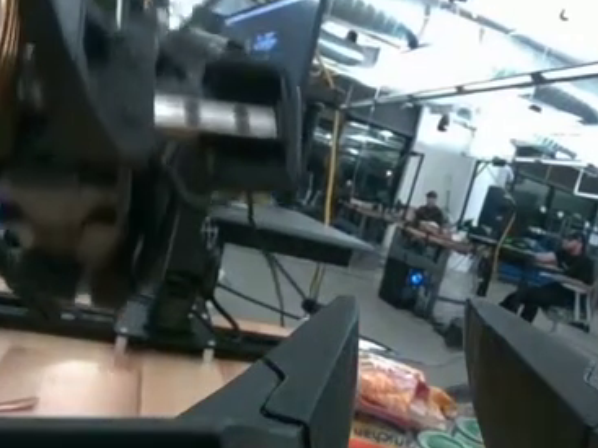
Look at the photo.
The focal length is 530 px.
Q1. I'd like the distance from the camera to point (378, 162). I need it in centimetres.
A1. 489.9 cm

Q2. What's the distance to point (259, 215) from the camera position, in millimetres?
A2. 1140 mm

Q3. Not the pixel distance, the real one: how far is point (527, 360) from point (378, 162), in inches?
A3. 193.7 in

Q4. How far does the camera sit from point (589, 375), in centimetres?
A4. 6.5 cm

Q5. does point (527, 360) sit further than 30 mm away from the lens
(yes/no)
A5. Yes

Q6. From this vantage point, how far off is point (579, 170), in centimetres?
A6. 444.2 cm

